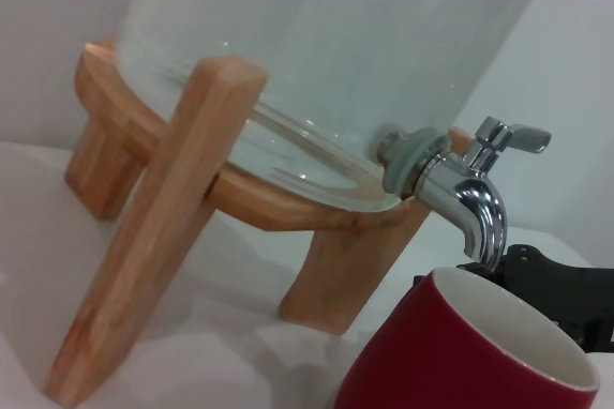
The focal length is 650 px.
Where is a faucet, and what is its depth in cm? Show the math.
Location: (448, 182)
Opposite edges: (377, 142), (498, 192)
Size in the image = √((498 − 377)² + (192 − 142)²) = 131 px
Actual size ≈ 5.1 cm
Distance = focal length × actual size / size in the image = 650 × 5.1 / 131 = 25.3 cm
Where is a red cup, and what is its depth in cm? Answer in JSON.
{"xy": [467, 382], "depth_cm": 21.6}
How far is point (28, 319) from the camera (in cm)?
26.4
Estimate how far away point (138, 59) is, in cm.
26.6
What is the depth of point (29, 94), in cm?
37.0
